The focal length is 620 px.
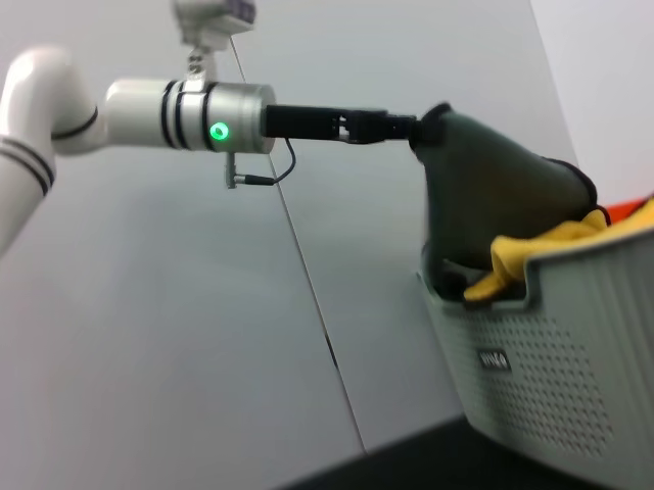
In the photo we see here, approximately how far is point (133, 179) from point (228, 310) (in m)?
0.183

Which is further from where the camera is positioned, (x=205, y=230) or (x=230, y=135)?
(x=205, y=230)

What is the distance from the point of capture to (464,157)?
51.2cm

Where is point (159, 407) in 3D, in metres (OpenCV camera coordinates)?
(-0.192, 0.178, 0.688)

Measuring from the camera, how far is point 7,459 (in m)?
0.651

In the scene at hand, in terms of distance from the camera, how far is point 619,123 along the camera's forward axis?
29.51 inches

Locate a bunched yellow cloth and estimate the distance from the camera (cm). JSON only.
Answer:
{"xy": [528, 252], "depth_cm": 47.2}

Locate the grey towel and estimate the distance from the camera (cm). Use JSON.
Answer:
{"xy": [489, 194], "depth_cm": 52.5}

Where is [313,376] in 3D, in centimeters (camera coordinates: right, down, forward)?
(-2.4, 15.2, 72.7)

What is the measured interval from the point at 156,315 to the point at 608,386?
466mm

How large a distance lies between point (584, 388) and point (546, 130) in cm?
43.6

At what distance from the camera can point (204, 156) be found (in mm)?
717

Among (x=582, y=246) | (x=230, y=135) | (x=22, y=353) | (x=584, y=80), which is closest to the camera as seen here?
(x=582, y=246)

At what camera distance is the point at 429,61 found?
78.3 cm

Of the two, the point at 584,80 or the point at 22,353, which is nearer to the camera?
the point at 22,353

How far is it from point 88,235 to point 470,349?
0.429 metres

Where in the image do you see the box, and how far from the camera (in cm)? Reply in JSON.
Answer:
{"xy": [572, 346], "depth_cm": 47.0}

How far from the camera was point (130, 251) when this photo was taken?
27.29 inches

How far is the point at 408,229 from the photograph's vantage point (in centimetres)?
76.5

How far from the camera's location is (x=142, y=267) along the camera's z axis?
0.695m
